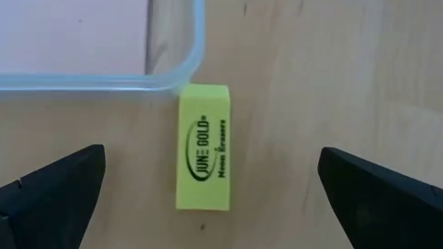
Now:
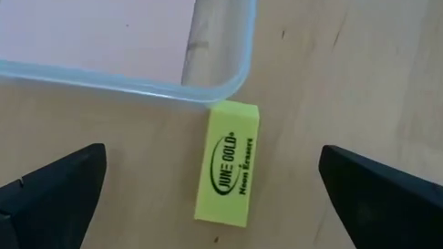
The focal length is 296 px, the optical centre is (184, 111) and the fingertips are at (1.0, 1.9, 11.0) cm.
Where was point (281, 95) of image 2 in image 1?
[249, 71]
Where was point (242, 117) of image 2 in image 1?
[211, 99]
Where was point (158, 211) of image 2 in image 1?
[139, 206]
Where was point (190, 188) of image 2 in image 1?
[170, 178]
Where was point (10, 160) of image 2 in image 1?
out of view
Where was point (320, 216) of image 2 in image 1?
[304, 192]
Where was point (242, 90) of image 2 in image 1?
[203, 67]
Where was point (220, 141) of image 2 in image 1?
[192, 127]
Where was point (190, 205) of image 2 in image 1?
[171, 195]
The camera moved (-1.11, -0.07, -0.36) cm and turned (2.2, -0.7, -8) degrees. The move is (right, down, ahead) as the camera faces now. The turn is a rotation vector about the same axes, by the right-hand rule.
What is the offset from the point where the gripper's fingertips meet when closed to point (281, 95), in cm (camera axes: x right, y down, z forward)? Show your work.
Match in image 1: (249, 71)
Lens distortion: small
Corrected for the turn = (249, 71) rotated by (-2.2, 0.7, 8) degrees = (257, 92)
Shift in x = 257 - 281 = -24 px
Pixels from centre = 257 - 184 = 73 px
Depth = (focal length * move right - pixels from centre * move ahead) / shift = (296 * (-1.11) - 73 * (-0.36)) / (-24) = (-328.56 - (-26.28)) / (-24) = -302.28 / (-24) = 12.6 cm
Right of the camera = (x - centre x) * depth / focal length = (281 - 184) * 12.6 / 296 = 4.1 cm
Down from the camera = (y - centre y) * depth / focal length = (95 - 111) * 12.6 / 296 = -0.7 cm
Offset = (right, down, depth) - fingertips = (4.1, -0.7, 12.6) - (1.0, 1.9, 11.0) = (3.1, -2.6, 1.6) cm
Between the fingers? no
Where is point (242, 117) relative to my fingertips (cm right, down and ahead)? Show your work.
Match in image 1: (211, 99)
Lens distortion: small
Corrected for the turn = (211, 99) rotated by (-2.2, 0.7, 8) degrees = (215, 114)
Shift in x = 215 - 242 = -27 px
Pixels from centre = 215 - 184 = 31 px
Depth = (focal length * move right - pixels from centre * move ahead) / shift = (296 * (-1.11) - 31 * (-0.36)) / (-27) = (-328.56 - (-11.16)) / (-27) = -317.4 / (-27) = 11.8 cm
Right of the camera = (x - centre x) * depth / focal length = (242 - 184) * 11.8 / 296 = 2.3 cm
Down from the camera = (y - centre y) * depth / focal length = (117 - 111) * 11.8 / 296 = 0.2 cm
Offset = (right, down, depth) - fingertips = (2.3, 0.2, 11.8) - (1.0, 1.9, 11.0) = (1.3, -1.7, 0.8) cm
Between the fingers? maybe
